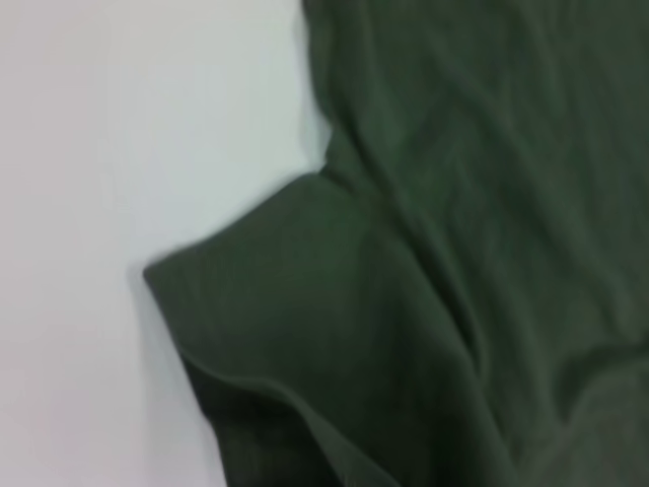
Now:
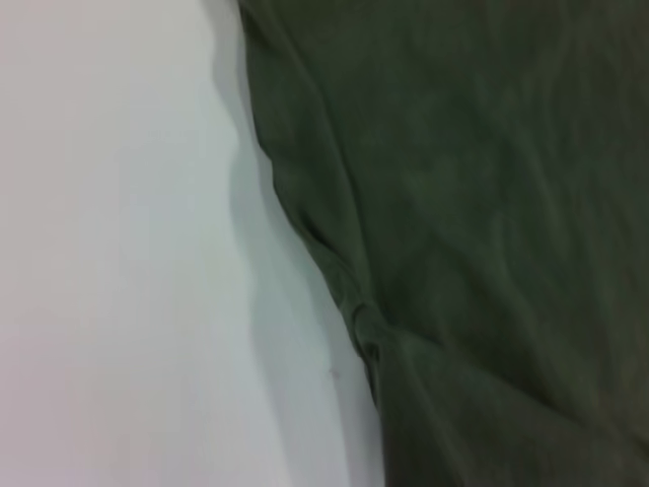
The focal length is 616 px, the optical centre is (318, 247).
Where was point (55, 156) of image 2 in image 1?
[134, 18]
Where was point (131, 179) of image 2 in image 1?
[198, 39]
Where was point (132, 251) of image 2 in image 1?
[202, 99]
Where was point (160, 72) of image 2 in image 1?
out of view
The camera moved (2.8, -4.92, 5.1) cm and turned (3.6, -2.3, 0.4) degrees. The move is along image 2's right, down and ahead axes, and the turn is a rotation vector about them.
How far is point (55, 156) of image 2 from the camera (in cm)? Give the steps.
In image 1: (134, 18)
Lens distortion: small
Corrected for the turn = (134, 18) rotated by (-3.6, 2.3, -0.4) degrees = (163, 64)
Disparity in x = 163 - 55 = 108 px
Pixels from centre = 163 - 318 = -155 px
Depth = (focal length * move right - pixels from centre * move ahead) / disparity = (616 * 2.8 - (-155) * 5.1) / 108 = (1724.8 - (-790.5)) / 108 = 2515.3 / 108 = 23.3 cm
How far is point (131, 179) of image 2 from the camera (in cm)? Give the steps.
In image 1: (198, 39)
Lens distortion: small
Corrected for the turn = (198, 39) rotated by (-3.6, 2.3, -0.4) degrees = (224, 83)
Disparity in y = 83 - 179 = -96 px
Pixels from centre = 83 - 247 = -164 px
Depth = (focal length * move down - pixels from centre * move ahead) / disparity = (616 * (-4.92) - (-164) * 5.1) / (-96) = (-3030.72 - (-836.4)) / (-96) = -2194.32 / (-96) = 22.9 cm
